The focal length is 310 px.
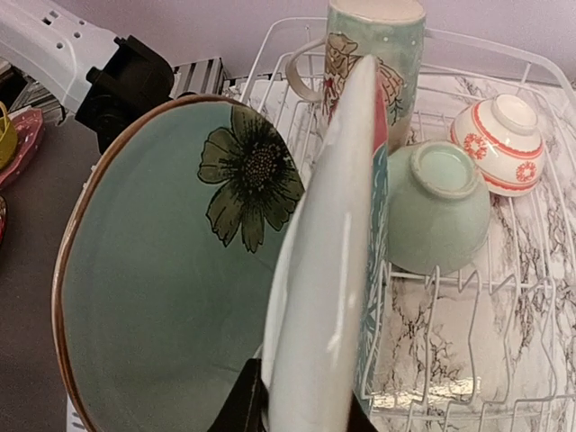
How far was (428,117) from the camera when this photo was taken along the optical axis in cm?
33.5

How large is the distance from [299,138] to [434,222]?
18.8 cm

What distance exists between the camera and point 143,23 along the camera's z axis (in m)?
0.383

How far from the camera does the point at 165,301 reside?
0.118 m

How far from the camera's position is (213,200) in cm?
15.1

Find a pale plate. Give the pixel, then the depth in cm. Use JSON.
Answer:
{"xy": [324, 270], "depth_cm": 6.7}

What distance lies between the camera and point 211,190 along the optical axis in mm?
150

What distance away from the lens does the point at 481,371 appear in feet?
0.653

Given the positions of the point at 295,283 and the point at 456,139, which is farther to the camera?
the point at 456,139

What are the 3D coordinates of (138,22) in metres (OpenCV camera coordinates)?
(-0.219, -0.293, 0.381)

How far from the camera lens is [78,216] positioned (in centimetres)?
7.5

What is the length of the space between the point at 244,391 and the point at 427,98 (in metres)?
0.396

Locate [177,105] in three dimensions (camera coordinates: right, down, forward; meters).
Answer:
(-0.039, -0.041, 0.108)

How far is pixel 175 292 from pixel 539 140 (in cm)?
32.3

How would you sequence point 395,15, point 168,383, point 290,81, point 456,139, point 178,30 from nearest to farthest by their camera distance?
1. point 168,383
2. point 395,15
3. point 456,139
4. point 290,81
5. point 178,30

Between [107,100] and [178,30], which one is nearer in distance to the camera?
[107,100]

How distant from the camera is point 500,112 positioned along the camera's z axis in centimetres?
22.2

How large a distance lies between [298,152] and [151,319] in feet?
0.831
